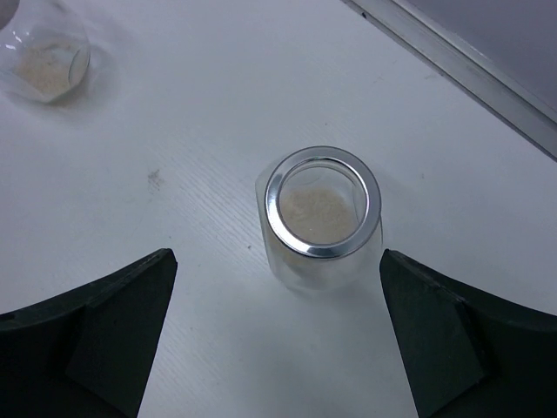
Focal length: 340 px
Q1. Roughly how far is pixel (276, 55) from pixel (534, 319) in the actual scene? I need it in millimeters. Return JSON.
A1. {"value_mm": 320}

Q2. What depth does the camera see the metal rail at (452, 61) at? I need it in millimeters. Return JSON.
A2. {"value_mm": 338}

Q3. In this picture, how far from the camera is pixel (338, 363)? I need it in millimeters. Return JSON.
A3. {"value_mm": 276}

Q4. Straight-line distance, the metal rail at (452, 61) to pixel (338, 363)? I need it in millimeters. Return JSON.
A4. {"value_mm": 306}

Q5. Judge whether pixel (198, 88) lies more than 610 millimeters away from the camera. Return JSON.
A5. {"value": false}

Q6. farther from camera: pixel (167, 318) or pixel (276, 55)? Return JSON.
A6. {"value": "pixel (276, 55)"}

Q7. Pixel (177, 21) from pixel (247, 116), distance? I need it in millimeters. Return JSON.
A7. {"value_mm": 130}

